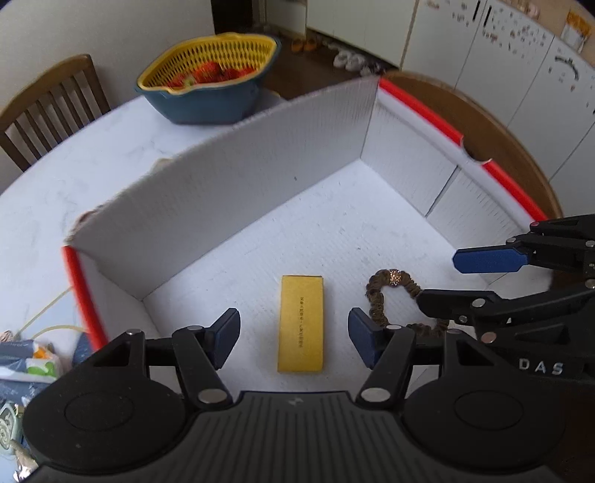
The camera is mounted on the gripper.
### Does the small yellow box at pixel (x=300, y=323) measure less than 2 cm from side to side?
No

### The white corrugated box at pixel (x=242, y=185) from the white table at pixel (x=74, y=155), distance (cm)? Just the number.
33.1

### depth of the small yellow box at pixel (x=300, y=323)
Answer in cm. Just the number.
18.7

